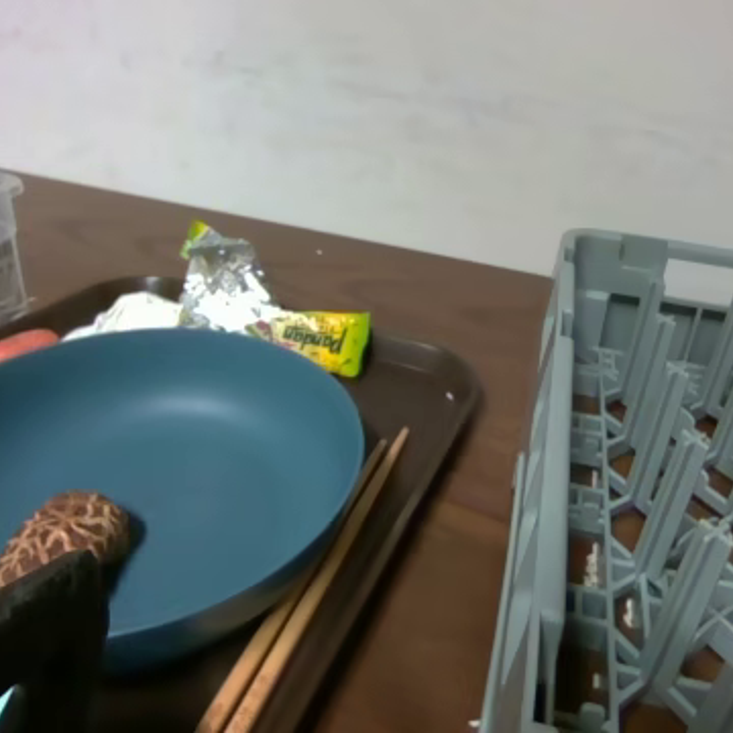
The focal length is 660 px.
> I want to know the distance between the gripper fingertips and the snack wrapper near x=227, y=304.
38.7 centimetres
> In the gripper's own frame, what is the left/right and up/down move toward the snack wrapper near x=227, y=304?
left by 15.2 centimetres; down by 7.7 centimetres
